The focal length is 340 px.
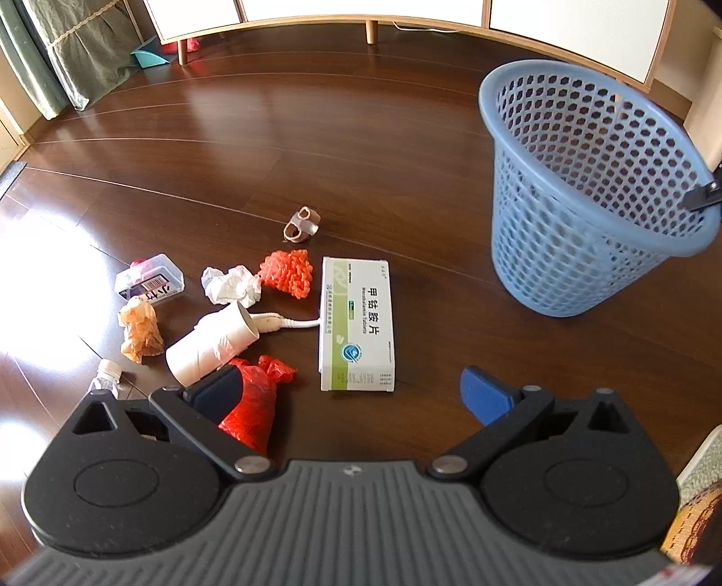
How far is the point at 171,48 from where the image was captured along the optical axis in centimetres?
86.9

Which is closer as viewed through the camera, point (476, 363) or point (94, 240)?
point (476, 363)

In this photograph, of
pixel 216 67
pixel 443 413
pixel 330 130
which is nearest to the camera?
pixel 443 413

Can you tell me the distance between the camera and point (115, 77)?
884 millimetres

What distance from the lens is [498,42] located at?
0.691 m

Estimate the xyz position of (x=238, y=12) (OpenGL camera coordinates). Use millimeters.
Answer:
(-308, 745, -626)

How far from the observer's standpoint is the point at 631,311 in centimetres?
32.4

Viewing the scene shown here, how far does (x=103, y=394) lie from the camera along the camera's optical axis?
80 millimetres

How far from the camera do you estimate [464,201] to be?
42.0 centimetres

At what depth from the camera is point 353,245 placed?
1.324 ft

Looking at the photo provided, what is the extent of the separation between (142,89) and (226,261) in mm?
908

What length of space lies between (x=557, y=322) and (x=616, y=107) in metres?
0.258

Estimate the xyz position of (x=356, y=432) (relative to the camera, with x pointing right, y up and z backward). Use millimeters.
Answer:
(2, -133, -303)

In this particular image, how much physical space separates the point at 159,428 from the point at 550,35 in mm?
821

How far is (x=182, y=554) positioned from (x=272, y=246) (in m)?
0.399

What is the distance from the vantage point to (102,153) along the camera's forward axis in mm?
627

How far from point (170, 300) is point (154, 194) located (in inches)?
9.44

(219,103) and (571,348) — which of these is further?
(219,103)

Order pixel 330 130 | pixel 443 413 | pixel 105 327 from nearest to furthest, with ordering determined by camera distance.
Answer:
pixel 443 413 < pixel 105 327 < pixel 330 130

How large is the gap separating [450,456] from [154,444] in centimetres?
6.6

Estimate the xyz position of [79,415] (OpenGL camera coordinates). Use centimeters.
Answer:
(-7.9, -3.5, -6.8)

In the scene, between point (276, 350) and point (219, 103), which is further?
point (219, 103)

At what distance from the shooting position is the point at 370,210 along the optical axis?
427mm
